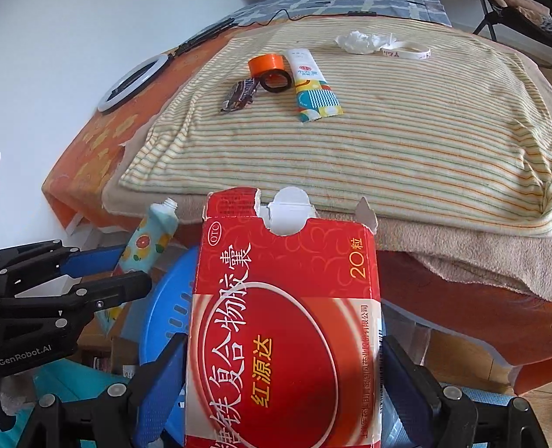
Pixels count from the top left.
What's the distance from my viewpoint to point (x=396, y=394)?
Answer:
It's about 74 millimetres away.
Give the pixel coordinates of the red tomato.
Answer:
I can't tell, because I don't see any red tomato.
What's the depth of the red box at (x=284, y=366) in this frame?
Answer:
The depth is 87 millimetres.
